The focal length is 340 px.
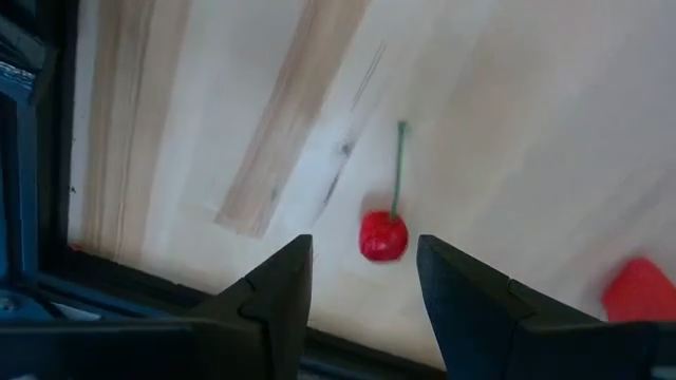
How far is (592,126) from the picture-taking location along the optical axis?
5.45 inches

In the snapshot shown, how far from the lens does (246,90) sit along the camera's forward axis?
0.441ft

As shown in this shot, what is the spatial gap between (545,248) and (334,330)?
0.411ft

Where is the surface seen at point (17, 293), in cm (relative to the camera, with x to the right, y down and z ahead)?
(-15.9, 5.0, 16.7)

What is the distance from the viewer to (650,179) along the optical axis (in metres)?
0.149

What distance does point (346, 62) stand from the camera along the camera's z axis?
0.128 m

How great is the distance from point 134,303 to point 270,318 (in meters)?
0.151

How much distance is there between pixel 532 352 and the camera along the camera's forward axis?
5.4 cm

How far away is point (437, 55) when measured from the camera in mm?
126

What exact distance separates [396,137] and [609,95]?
8.5 centimetres

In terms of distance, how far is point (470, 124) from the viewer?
139mm

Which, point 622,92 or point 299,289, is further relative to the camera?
point 622,92

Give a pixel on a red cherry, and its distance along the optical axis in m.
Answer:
(382, 234), 0.149 m

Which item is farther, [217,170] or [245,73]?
[217,170]

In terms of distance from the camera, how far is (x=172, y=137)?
0.478ft

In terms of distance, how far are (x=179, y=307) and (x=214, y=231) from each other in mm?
49

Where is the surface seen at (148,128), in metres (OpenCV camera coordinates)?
(-0.081, -0.027, 0.144)

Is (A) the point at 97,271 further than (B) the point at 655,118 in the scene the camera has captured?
Yes
